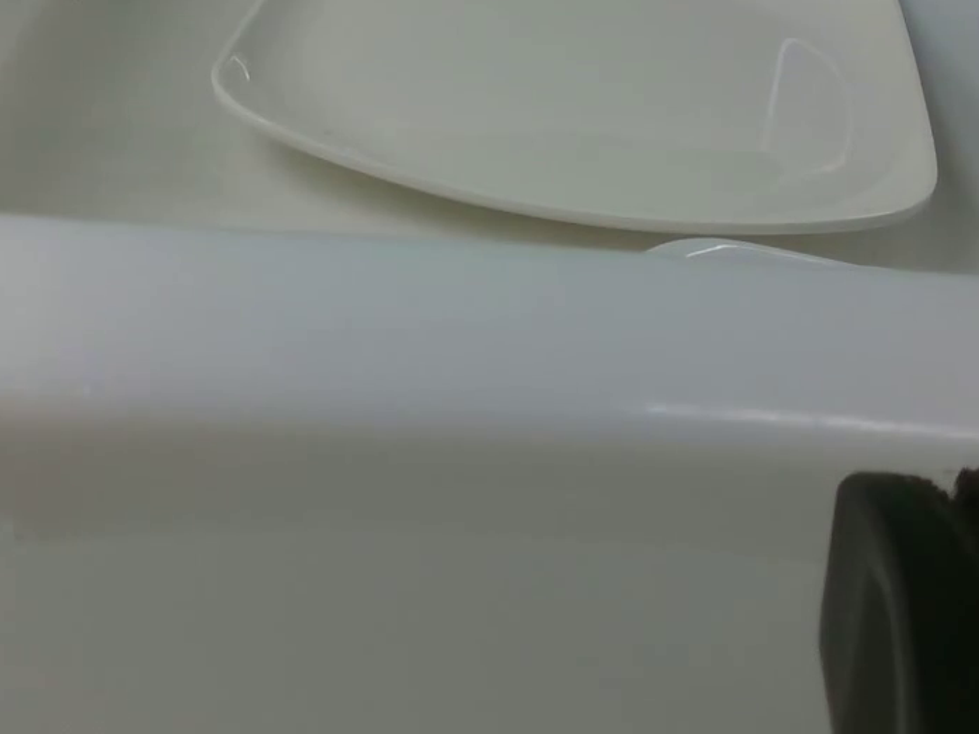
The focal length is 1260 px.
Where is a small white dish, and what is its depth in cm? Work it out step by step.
Pixel: (601, 69)
Edges: (249, 17), (925, 106)
Size in the image = sqrt((925 - 249)^2 + (106 - 17)^2) = 682 px
Physical size ≈ 24.7 cm
Depth = focal length * physical size / size in the image = 1260 * 24.7 / 682 = 45.6 cm
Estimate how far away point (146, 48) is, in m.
0.478
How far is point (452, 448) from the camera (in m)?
0.129
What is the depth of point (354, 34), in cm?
48.6
